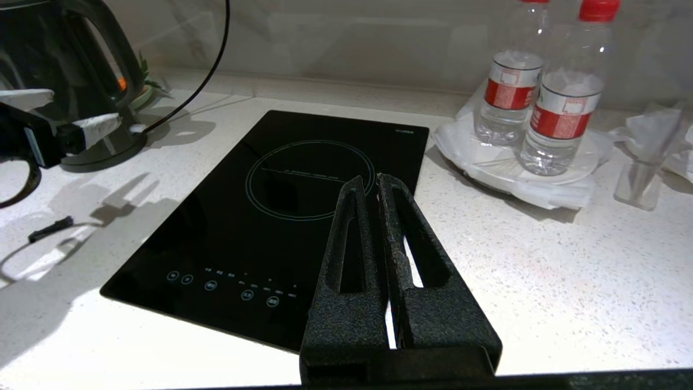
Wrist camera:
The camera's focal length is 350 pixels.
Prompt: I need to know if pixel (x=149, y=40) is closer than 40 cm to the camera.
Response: No

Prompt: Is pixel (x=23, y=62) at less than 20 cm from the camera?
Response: No

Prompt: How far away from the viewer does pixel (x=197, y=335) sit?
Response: Approximately 34.3 cm

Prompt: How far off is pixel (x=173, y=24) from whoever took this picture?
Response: Approximately 69.4 cm

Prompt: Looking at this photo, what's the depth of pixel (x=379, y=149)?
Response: Approximately 56.2 cm

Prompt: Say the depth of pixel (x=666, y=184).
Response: Approximately 48.7 cm

